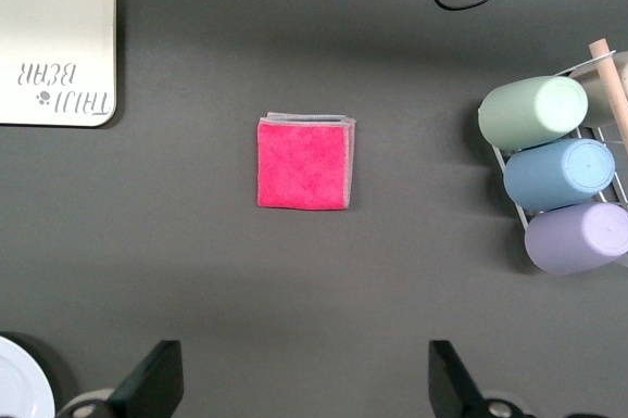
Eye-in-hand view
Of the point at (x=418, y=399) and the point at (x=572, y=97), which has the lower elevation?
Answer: the point at (x=418, y=399)
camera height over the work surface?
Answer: 56.5 cm
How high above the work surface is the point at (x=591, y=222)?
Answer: 15.0 cm
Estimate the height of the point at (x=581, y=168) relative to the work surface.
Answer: 15.1 cm
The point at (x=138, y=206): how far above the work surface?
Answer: 0.0 cm
